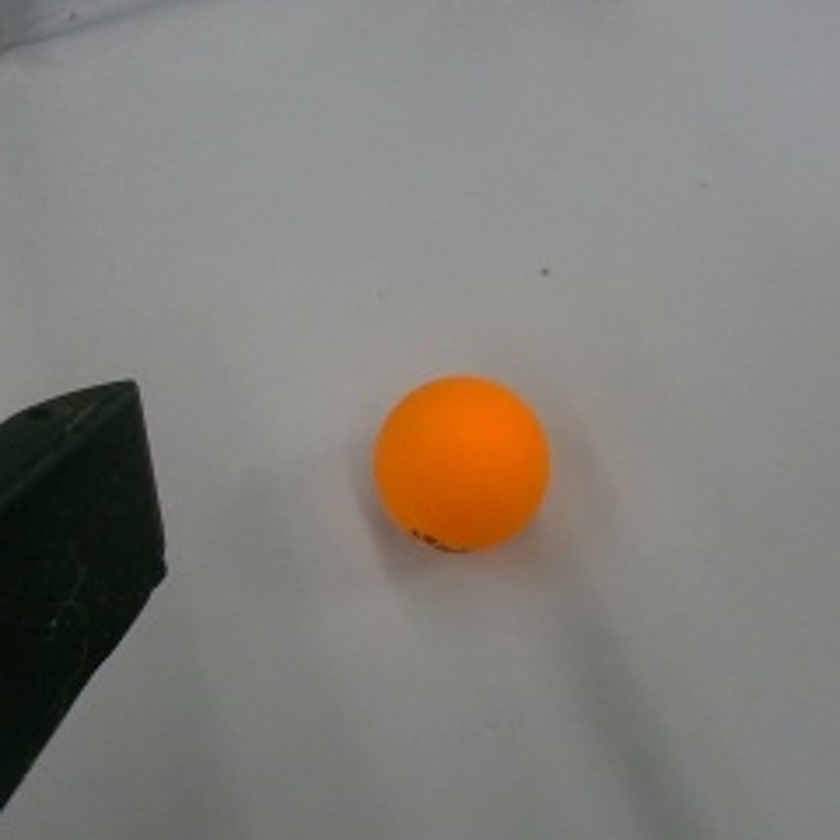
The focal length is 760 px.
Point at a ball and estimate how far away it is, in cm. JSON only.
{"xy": [463, 467], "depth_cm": 15.7}
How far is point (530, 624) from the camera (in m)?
0.178
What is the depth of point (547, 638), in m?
0.177
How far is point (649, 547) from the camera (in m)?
0.186
